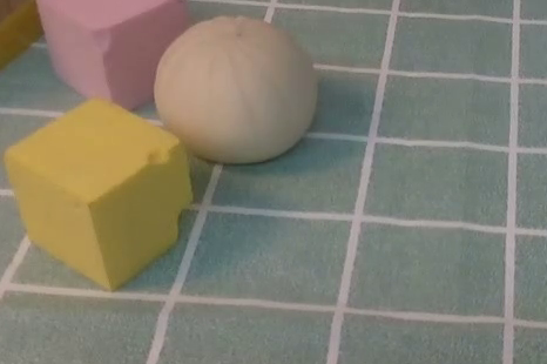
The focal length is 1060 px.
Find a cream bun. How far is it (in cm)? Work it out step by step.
Location: (236, 89)
Endpoints: (154, 89), (318, 89)
Apparent size = 318 - 154 = 164 px
Real size ~ 5.2 cm
Depth = focal length * real size / apparent size = 1060 * 5.2 / 164 = 33.6 cm
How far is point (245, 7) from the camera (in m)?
0.423
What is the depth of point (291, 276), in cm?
31.8
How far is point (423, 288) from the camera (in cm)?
31.6
